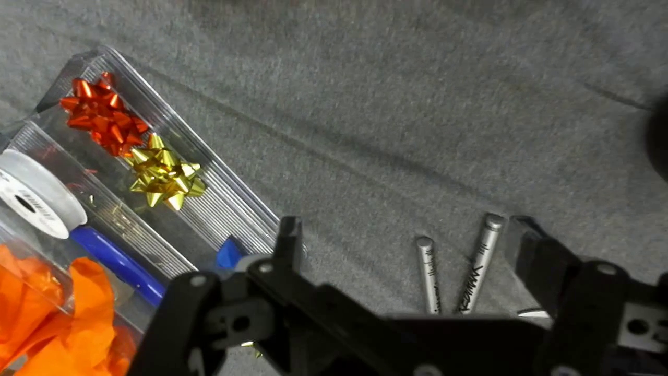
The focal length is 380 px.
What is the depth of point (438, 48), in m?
0.27
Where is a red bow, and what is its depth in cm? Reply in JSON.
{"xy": [104, 115], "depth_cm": 31.6}
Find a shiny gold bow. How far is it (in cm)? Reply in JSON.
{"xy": [166, 172], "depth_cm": 33.8}
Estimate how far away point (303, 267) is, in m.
0.39
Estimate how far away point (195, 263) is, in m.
0.40
